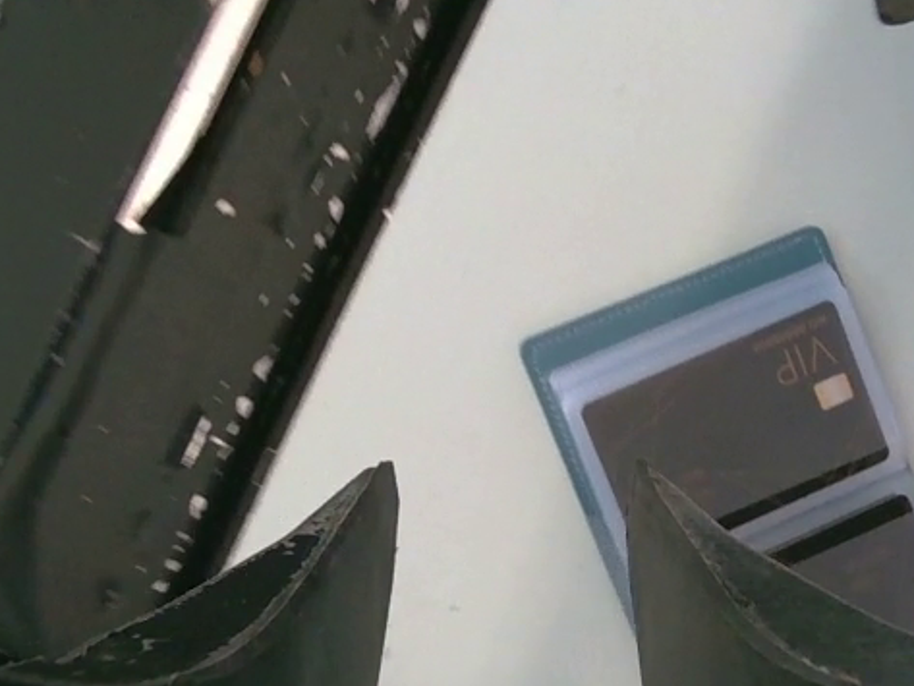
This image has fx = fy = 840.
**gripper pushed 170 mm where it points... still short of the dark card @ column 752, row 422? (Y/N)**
N

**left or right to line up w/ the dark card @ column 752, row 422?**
right

